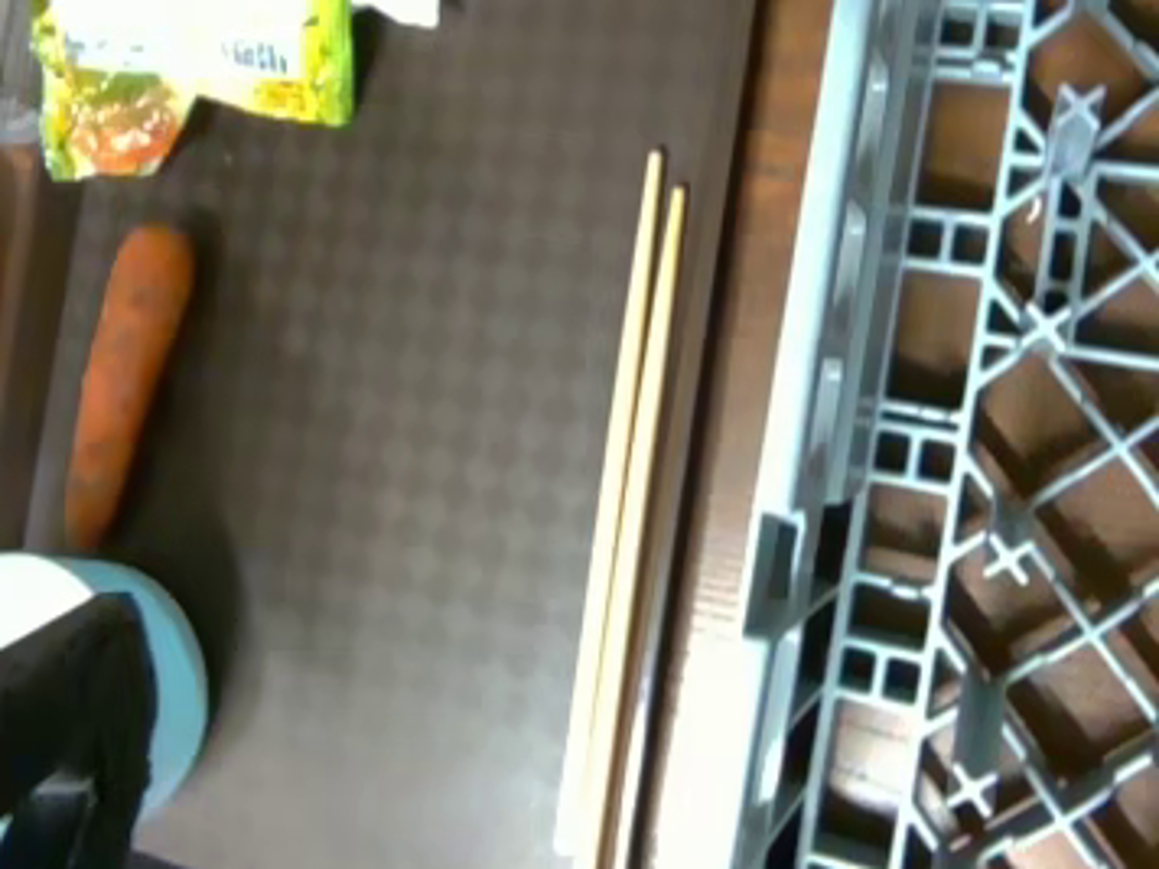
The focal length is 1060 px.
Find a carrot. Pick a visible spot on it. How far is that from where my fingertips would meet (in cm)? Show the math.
Where the fingertips would meet: at (678, 682), depth ≈ 9.5 cm
Carrot: at (157, 265), depth ≈ 40.4 cm
Ahead = object depth − fingertip depth = 40.4 − 9.5 = 30.9 cm
Right of the fingertips ≈ -20.1 cm
Down from the fingertips ≈ -4.6 cm
Distance = √(ahead² + right² + down²) = √(30.9² + (-20.1)² + (-4.6)²) = 37.1 cm
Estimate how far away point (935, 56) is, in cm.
33.1
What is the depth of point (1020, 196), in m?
0.318
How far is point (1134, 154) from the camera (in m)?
0.316
